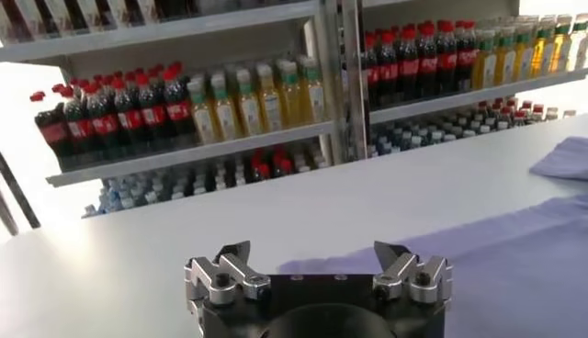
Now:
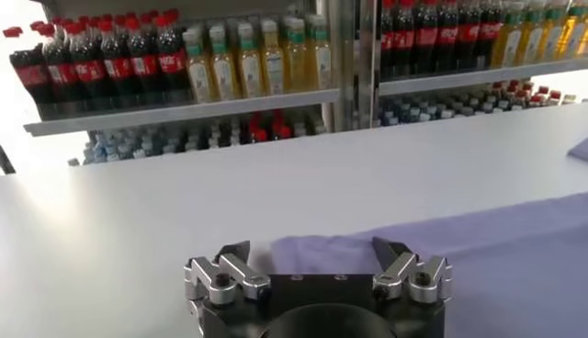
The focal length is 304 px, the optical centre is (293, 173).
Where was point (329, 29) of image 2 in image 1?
[320, 68]
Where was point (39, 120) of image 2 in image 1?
[59, 172]
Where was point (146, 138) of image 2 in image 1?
[156, 180]
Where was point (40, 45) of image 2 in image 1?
[61, 105]
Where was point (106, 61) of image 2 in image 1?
[119, 115]
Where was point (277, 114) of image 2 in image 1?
[277, 148]
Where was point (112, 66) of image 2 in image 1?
[125, 118]
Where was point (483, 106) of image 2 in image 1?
[471, 124]
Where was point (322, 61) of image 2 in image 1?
[315, 98]
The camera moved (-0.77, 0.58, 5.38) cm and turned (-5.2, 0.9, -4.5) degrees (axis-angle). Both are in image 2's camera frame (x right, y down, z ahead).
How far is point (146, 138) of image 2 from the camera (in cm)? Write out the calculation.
In image 1: (156, 180)
Lens distortion: small
Corrected for the turn = (156, 180) rotated by (5.2, -0.9, 4.5) degrees = (151, 141)
Parallax in x = 151 - 146 = 5 px, too small to triangulate
Estimated depth ≈ 104.3 cm
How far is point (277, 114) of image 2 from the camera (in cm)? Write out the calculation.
In image 1: (277, 148)
Lens distortion: small
Corrected for the turn = (277, 148) rotated by (5.2, -0.9, 4.5) degrees = (275, 119)
Parallax in y = 119 - 114 = 5 px, too small to triangulate
Estimated depth ≈ 109.7 cm
